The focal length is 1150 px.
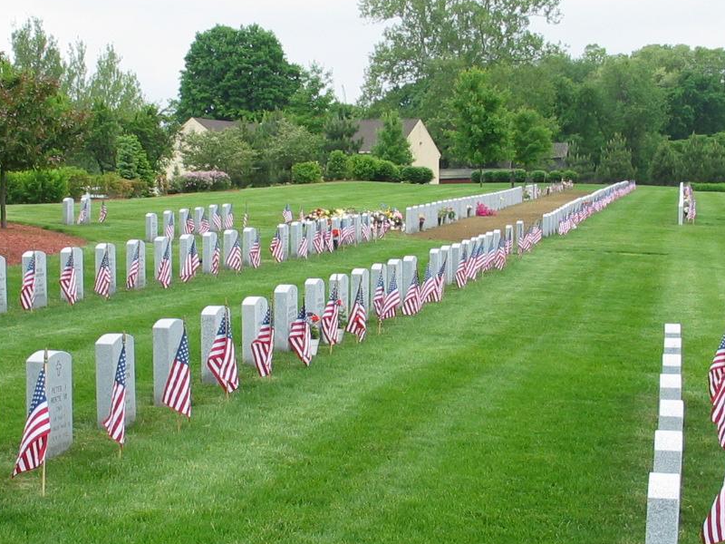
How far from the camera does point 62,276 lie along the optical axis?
19560 mm

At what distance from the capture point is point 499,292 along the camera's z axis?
2427cm

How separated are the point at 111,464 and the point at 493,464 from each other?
3255mm

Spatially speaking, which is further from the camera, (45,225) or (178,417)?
(45,225)

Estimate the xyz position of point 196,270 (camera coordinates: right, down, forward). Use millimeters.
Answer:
(-3606, -26, 24864)

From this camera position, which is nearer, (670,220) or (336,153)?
(670,220)

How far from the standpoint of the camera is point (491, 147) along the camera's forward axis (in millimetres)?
71302

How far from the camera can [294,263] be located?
27.8m

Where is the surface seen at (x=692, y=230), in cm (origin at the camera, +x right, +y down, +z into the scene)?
(1232, -151, 4381)

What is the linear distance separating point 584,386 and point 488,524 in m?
5.78

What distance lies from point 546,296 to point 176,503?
16.3 m

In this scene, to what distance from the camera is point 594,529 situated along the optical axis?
8315 mm

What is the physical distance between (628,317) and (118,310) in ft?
29.7

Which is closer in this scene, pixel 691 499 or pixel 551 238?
pixel 691 499

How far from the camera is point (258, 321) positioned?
13789 mm

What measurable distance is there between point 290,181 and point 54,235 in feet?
131

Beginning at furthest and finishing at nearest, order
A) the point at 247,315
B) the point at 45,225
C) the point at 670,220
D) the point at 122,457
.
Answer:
the point at 670,220 > the point at 45,225 > the point at 247,315 > the point at 122,457

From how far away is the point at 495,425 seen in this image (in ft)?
37.6

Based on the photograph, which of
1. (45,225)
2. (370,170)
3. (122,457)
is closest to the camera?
(122,457)

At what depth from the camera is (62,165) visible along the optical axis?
5053 centimetres

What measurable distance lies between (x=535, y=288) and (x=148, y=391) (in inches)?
562

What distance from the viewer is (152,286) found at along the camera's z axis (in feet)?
74.8

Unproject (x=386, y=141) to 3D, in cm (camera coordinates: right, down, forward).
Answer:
(156, -856, 7683)
